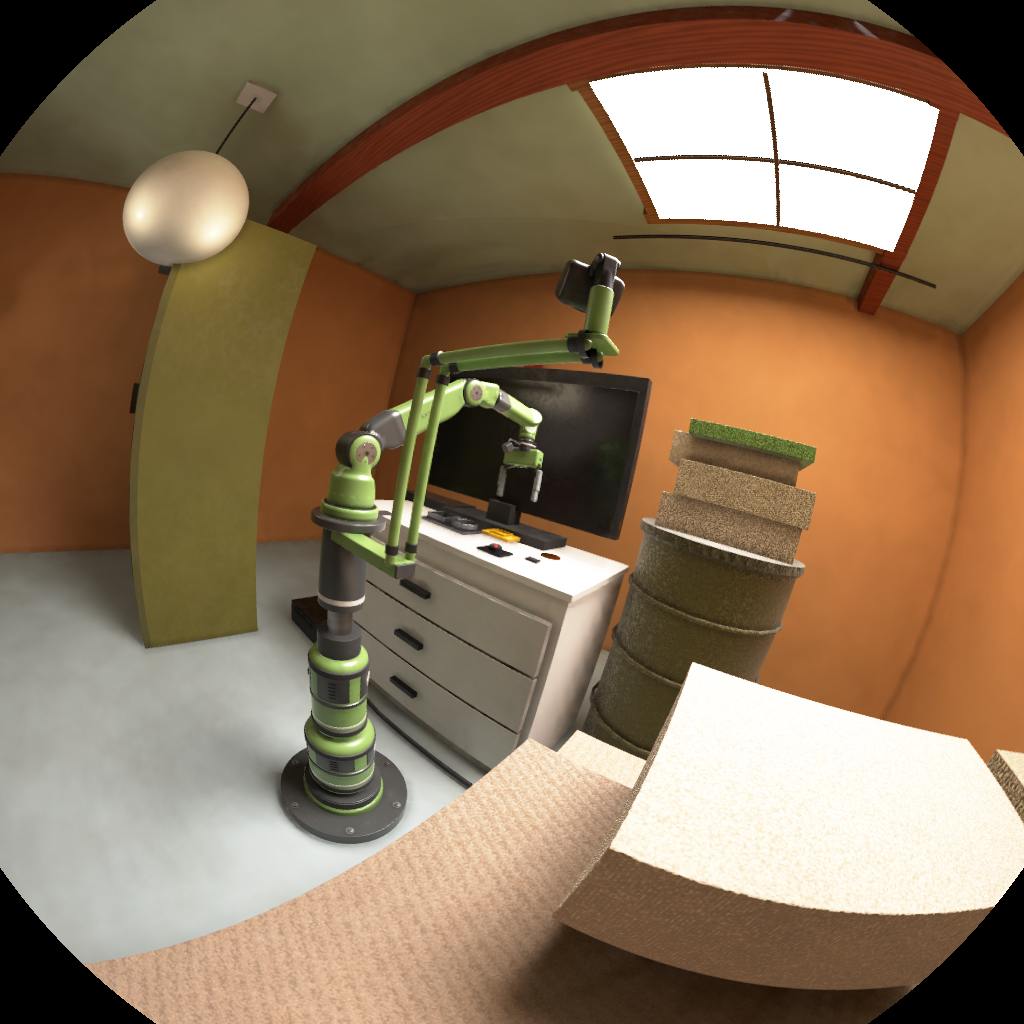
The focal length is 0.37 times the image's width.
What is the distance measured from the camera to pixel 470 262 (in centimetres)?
262.5

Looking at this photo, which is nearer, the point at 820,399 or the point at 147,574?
the point at 147,574

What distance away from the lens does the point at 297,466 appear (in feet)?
9.783

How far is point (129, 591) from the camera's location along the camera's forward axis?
137.7 cm

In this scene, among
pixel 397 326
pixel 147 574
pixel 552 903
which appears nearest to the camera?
pixel 552 903

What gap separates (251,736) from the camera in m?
0.968

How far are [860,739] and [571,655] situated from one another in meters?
0.940

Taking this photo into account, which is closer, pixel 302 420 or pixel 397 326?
pixel 302 420

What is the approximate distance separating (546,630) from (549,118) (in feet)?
6.711

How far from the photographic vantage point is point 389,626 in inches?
54.99

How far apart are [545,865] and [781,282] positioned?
113.93 inches

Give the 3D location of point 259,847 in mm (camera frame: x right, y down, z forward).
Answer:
(-702, 933, 569)

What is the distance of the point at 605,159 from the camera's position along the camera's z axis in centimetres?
119.4

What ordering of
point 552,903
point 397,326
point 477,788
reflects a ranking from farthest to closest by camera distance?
point 397,326 → point 477,788 → point 552,903

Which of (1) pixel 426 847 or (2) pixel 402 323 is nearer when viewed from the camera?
(1) pixel 426 847

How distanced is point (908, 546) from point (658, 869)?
246.9 cm

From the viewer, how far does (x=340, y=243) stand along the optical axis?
2.365m

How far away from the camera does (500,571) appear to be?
111.3 centimetres

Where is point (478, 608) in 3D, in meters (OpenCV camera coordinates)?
(-0.104, 0.301, 1.143)

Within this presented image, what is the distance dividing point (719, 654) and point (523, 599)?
0.645 metres

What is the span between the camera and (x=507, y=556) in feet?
4.006

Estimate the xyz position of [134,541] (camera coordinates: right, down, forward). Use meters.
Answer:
(-1.600, 0.125, 1.014)

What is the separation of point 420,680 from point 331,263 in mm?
3393
